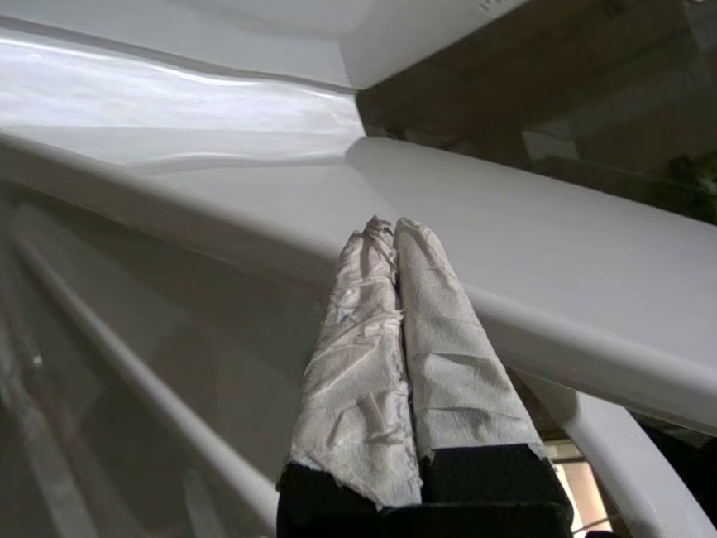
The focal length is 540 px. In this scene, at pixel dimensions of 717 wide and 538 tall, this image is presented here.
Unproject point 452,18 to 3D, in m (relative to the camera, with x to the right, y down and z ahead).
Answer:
(0.077, -0.205, 0.442)

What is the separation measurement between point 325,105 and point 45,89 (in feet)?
0.881

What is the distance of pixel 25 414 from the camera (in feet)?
0.967

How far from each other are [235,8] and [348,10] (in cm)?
8.6

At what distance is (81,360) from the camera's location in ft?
0.945

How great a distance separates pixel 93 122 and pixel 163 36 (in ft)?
0.260

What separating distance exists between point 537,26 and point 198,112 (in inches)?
37.19

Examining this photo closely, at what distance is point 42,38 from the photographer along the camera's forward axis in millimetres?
318

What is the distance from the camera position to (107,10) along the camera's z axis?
319 mm

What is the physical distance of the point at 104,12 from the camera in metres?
0.319

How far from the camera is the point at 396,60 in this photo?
0.501 metres

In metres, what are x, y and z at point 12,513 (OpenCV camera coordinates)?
(-0.325, 0.230, 0.489)

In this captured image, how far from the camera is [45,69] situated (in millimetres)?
317

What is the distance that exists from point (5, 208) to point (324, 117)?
31.1cm

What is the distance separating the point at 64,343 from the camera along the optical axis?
28.7cm

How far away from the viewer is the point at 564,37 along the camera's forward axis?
1172 millimetres

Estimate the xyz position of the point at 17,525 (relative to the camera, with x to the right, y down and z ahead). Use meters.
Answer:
(-0.322, 0.243, 0.491)
